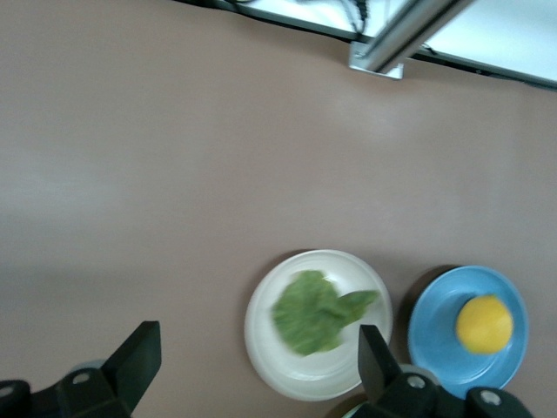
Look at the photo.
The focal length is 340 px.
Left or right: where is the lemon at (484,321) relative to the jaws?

right

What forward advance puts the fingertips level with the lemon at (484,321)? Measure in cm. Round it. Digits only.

29

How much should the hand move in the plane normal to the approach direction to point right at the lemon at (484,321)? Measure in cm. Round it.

right: 29, down: 12

